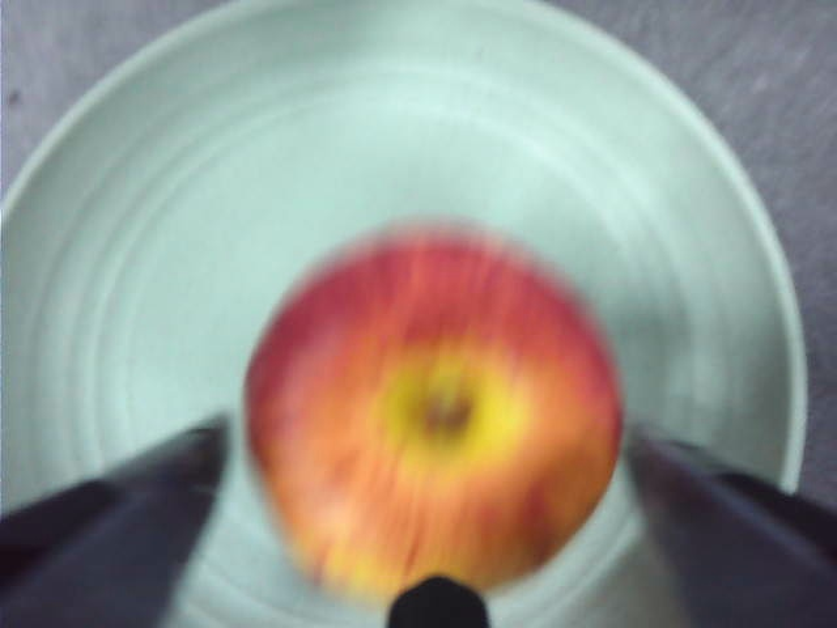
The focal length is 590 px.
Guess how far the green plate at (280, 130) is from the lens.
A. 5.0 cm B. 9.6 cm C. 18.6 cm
C.

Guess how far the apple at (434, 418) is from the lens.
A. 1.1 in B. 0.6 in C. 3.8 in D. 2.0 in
C.

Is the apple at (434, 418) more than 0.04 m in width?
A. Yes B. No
A.

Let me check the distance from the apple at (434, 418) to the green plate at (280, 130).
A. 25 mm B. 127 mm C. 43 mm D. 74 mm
B.

